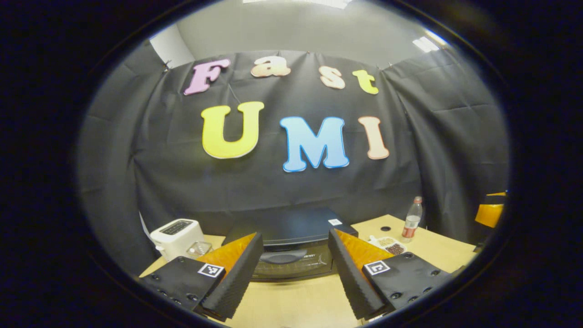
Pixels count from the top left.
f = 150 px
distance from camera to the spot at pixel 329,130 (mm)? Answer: 804 millimetres
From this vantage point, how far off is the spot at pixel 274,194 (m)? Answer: 0.729 metres
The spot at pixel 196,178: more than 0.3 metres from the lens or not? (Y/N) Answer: Y
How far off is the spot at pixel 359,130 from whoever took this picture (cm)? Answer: 83.6 centimetres
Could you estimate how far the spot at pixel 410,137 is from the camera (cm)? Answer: 89.7 centimetres
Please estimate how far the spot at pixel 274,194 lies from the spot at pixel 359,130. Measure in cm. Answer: 67.3 centimetres
